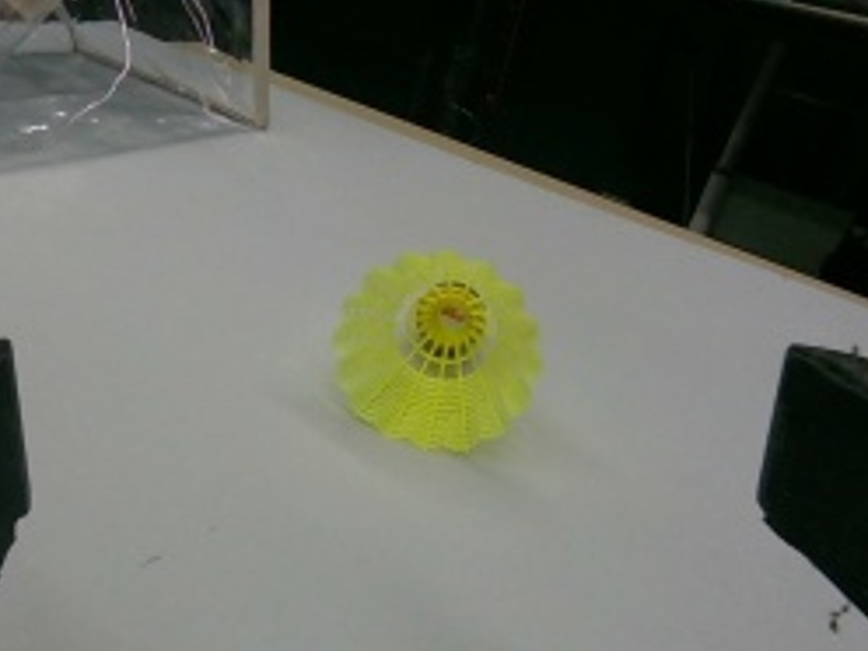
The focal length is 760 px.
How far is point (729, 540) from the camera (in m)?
0.235
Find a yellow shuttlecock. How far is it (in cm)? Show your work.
Pixel: (439, 330)
Edge pixels: (337, 351), (537, 351)
Span in the image = 537 - 337 = 200 px
Actual span ≈ 6.4 cm
Depth = focal length * actual span / span in the image = 760 * 6.4 / 200 = 24.3 cm
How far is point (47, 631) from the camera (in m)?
0.171
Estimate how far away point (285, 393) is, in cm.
26.2
